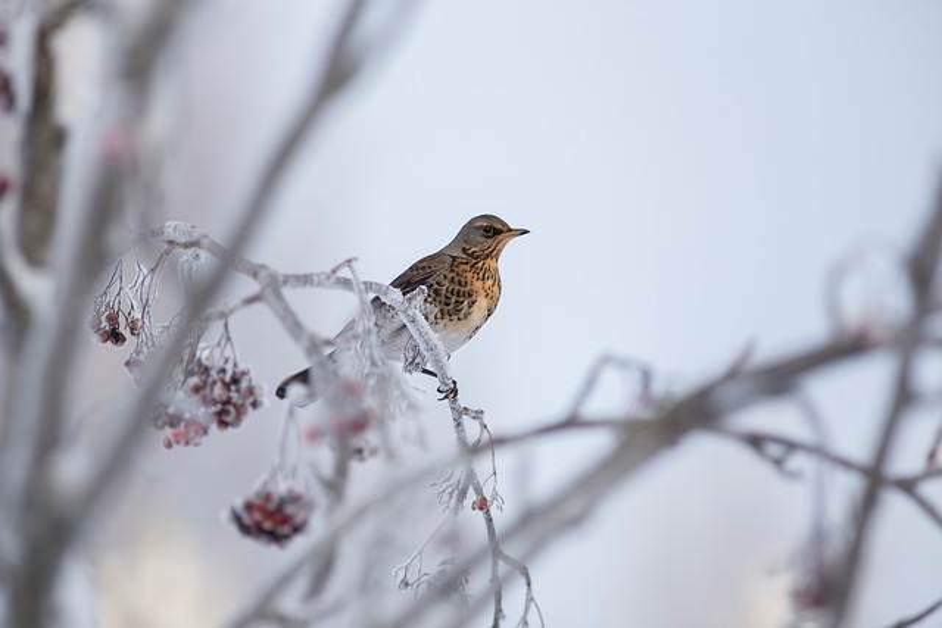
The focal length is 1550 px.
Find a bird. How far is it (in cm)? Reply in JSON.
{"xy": [446, 296], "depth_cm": 136.6}
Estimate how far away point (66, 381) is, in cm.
80.5
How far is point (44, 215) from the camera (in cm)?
93.8
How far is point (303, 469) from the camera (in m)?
1.000
